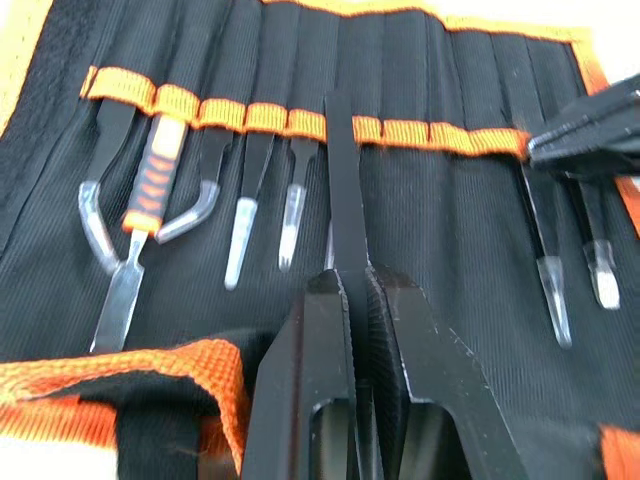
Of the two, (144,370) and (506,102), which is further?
(506,102)

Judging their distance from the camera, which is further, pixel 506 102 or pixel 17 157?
pixel 506 102

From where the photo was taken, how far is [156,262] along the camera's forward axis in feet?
0.35

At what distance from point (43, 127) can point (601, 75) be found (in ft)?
0.66

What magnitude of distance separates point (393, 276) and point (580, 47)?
151 millimetres

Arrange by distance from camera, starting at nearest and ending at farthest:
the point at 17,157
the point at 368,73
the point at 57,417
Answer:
the point at 57,417 < the point at 17,157 < the point at 368,73

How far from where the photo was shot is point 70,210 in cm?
10.6

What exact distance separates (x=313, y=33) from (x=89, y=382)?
135 mm

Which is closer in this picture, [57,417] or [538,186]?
[57,417]

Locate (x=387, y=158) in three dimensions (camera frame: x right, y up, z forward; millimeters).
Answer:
(23, 26, 130)

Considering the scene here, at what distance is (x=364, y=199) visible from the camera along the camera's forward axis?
124mm

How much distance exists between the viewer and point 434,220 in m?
0.12

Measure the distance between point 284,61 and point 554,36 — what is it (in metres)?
0.12

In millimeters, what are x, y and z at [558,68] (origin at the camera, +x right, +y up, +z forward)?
(97, 68, 157)

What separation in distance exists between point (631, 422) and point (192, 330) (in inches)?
4.59

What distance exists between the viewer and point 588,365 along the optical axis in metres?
0.11

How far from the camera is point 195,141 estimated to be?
4.97 inches

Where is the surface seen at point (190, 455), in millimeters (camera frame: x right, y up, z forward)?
(-24, -41, 74)

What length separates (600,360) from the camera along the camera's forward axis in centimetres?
11.0

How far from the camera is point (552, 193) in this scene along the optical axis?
0.13 m

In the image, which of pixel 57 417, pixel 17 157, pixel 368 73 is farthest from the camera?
pixel 368 73

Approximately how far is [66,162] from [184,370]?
0.232 feet

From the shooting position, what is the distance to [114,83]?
12.0 centimetres
